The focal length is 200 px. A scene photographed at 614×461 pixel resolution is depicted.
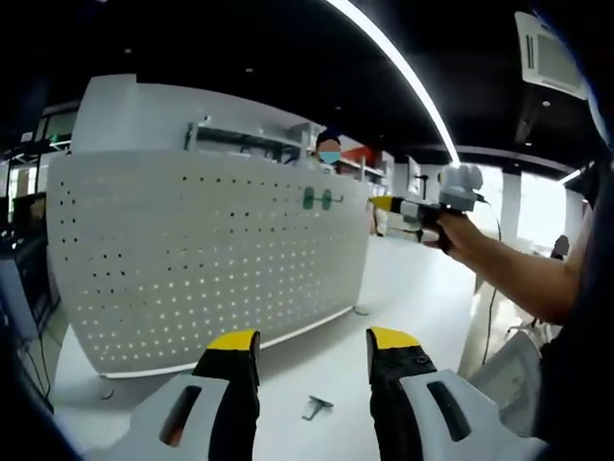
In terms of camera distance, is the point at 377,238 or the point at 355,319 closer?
the point at 355,319

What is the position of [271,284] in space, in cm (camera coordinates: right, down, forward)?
(-7.2, 9.3, 37.4)

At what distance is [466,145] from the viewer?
3296 mm

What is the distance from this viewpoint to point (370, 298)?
2.187 ft

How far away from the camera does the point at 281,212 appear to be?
0.359 m

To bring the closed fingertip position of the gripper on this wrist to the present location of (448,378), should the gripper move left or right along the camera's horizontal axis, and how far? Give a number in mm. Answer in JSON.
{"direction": "right", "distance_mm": 54}

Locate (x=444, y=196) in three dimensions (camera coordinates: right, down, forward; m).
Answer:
(0.201, -0.058, 0.252)

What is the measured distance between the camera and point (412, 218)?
29.6 cm

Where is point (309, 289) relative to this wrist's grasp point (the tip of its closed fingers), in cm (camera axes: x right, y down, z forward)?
(0.1, 7.1, 32.2)

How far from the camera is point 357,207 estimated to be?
19.87 inches

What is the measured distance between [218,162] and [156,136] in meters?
2.596

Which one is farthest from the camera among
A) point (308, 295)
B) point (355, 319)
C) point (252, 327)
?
point (355, 319)

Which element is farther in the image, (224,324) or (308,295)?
(308,295)

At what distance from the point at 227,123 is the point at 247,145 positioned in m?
0.469

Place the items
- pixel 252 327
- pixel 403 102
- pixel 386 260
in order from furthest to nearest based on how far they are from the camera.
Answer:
pixel 403 102
pixel 386 260
pixel 252 327

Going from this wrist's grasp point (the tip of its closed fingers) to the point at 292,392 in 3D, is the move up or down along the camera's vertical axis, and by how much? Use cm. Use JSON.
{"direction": "down", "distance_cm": 21.9}

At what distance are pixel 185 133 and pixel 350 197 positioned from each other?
2.627 metres

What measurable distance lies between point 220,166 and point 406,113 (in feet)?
12.543

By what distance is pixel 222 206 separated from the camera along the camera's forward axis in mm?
284

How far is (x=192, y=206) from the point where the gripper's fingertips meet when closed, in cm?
22.7

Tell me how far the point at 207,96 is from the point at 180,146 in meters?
0.810

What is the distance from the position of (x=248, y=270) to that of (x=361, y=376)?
0.295m

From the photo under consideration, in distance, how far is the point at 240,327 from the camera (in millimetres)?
342

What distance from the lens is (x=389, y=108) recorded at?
109.38 inches

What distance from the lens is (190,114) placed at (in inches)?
78.80

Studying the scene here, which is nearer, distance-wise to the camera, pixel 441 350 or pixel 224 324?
pixel 224 324

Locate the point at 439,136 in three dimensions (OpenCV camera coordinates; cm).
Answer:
(293.9, -222.2, 353.0)
